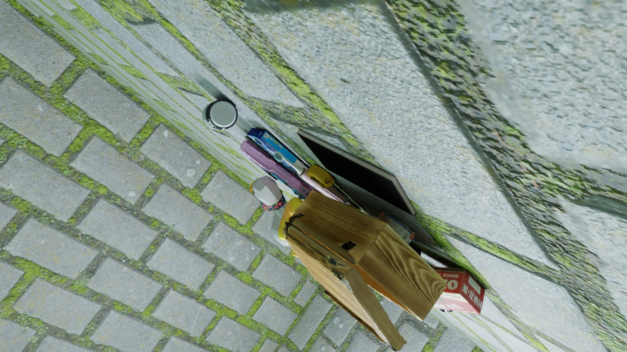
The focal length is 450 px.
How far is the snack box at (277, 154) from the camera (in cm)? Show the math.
Edges: (251, 128), (304, 172)
Actual size ≈ 16.0 cm
Size in pixels = √((304 - 251)² + (172 - 128)²) = 69 px
Depth = focal length · actual size / size in pixels = 450 · 16.0 / 69 = 104.3 cm
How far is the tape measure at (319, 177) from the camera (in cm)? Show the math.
Edges: (309, 167), (333, 185)
Actual size ≈ 6.4 cm
Size in pixels = √((333 - 309)² + (185 - 167)²) = 30 px
Depth = focal length · actual size / size in pixels = 450 · 6.4 / 30 = 96.0 cm
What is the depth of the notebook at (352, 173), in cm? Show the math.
Edges: (297, 131), (415, 215)
Actual size ≈ 24.9 cm
Size in pixels = √((415 - 297)² + (215 - 131)²) = 145 px
Depth = focal length · actual size / size in pixels = 450 · 24.9 / 145 = 77.3 cm
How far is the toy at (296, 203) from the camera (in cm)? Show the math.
Edges: (275, 235), (352, 202)
Actual size ≈ 20.8 cm
Size in pixels = √((352 - 275)² + (235 - 202)²) = 84 px
Depth = focal length · actual size / size in pixels = 450 · 20.8 / 84 = 111.4 cm
